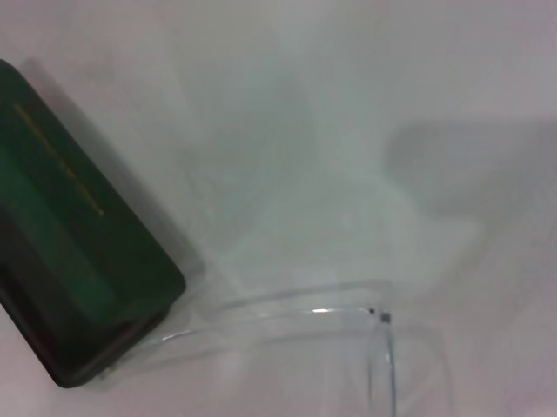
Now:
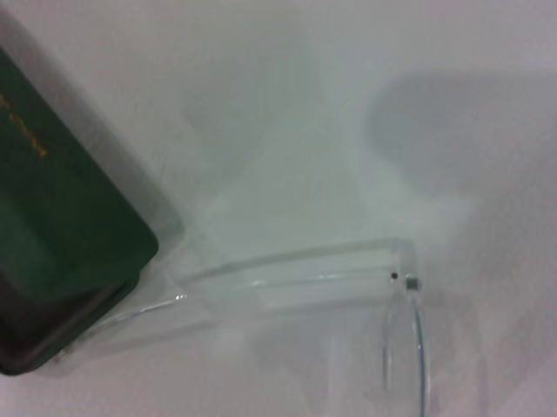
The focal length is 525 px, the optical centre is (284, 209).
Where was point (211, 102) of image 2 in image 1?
[229, 167]
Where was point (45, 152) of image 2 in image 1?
[103, 212]
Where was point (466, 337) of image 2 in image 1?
[434, 362]
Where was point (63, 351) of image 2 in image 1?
[108, 369]
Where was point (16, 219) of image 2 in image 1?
[86, 265]
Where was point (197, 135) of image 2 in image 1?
[217, 194]
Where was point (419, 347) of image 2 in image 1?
[396, 369]
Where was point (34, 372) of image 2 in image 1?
[84, 386]
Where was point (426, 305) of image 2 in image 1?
[401, 335]
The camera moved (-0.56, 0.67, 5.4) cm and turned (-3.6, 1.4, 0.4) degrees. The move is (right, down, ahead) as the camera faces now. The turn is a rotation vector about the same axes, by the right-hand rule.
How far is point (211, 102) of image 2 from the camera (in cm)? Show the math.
In image 1: (229, 167)
Lens distortion: small
Corrected for the turn = (229, 167) rotated by (3.6, -1.4, -0.4) degrees = (215, 134)
Parallax in y = 134 - 102 = 32 px
Pixels from centre = 134 - 209 = -75 px
Depth = (focal length · move down - pixels from centre · move ahead) / parallax = (525 · 0.67 - (-75) · 5.4) / 32 = (351.75 - (-405)) / 32 = 756.75 / 32 = 23.6 cm
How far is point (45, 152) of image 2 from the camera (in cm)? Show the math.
In image 1: (103, 212)
Lens distortion: small
Corrected for the turn = (103, 212) rotated by (3.6, -1.4, -0.4) degrees = (88, 180)
Parallax in x = 88 - 45 = 43 px
Pixels from centre = 88 - 284 = -196 px
Depth = (focal length · move right - pixels from centre · move ahead) / parallax = (525 · (-0.56) - (-196) · 5.4) / 43 = (-294 - (-1058.4)) / 43 = 764.4 / 43 = 17.8 cm
